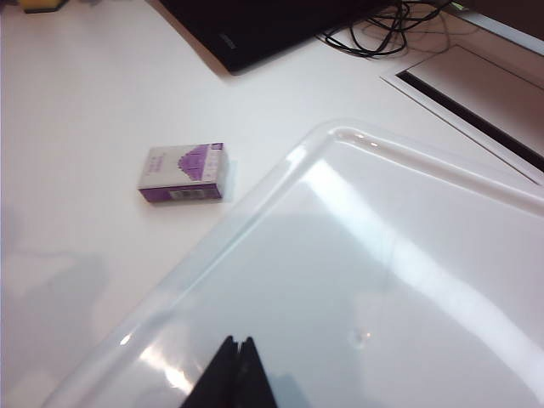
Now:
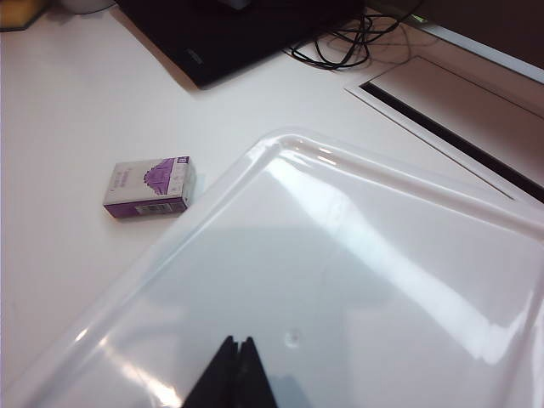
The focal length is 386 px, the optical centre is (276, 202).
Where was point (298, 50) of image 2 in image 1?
[332, 36]
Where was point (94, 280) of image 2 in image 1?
[129, 262]
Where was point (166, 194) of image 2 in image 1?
[200, 180]
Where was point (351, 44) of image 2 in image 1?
[387, 31]
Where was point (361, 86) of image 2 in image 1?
[398, 75]
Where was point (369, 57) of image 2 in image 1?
[406, 45]
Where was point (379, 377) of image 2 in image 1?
[419, 373]
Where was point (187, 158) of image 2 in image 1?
[221, 145]
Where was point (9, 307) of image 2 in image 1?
[46, 286]
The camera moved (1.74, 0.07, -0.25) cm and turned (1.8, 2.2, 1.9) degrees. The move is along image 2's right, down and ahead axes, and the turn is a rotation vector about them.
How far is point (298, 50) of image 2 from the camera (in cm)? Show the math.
Same point in image 1: (332, 36)
Lens distortion: small
Without the rotation = (332, 36) rotated by (-1.8, -2.2, -1.9) degrees = (311, 49)
Shift in x = 311 - 298 = 13 px
Pixels from centre = 311 - 276 = 35 px
Depth = (focal length * move right - pixels from centre * move ahead) / shift = (386 * 1.74 - 35 * (-0.25)) / 13 = (671.64 - (-8.75)) / 13 = 680.39 / 13 = 52.3 cm
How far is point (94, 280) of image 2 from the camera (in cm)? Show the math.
Same point in image 1: (129, 262)
Lens distortion: small
Without the rotation = (129, 262) rotated by (-1.8, -2.2, -1.9) degrees = (113, 281)
Shift in x = 113 - 94 = 19 px
Pixels from centre = 113 - 276 = -163 px
Depth = (focal length * move right - pixels from centre * move ahead) / shift = (386 * 1.74 - (-163) * (-0.25)) / 19 = (671.64 - 40.75) / 19 = 630.89 / 19 = 33.2 cm
